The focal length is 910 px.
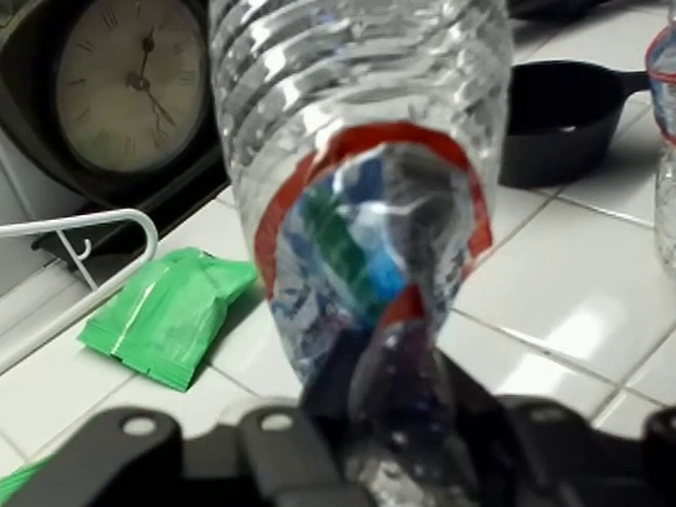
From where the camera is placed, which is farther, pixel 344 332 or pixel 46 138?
pixel 46 138

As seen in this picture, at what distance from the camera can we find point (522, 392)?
47.5 centimetres

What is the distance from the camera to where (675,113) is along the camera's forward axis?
439 mm

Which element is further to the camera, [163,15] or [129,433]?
[163,15]

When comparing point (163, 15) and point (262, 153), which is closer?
point (262, 153)

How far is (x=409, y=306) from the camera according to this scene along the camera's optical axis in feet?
0.483

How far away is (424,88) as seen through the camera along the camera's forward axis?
0.162 m

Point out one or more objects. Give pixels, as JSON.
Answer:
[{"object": "clear plastic bottle", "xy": [359, 14]}]

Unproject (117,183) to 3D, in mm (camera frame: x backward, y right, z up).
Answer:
(-599, -148, 47)

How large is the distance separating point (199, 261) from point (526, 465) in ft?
1.520

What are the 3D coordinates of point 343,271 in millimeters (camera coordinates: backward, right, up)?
(-150, 1, -3)

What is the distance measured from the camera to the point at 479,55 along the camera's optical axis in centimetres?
16.9

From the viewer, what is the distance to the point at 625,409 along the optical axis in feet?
1.495

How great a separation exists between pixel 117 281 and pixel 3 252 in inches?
3.40

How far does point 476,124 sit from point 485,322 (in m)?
0.360

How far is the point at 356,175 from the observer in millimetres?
152

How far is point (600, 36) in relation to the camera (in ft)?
2.381

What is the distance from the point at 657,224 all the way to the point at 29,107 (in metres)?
0.360
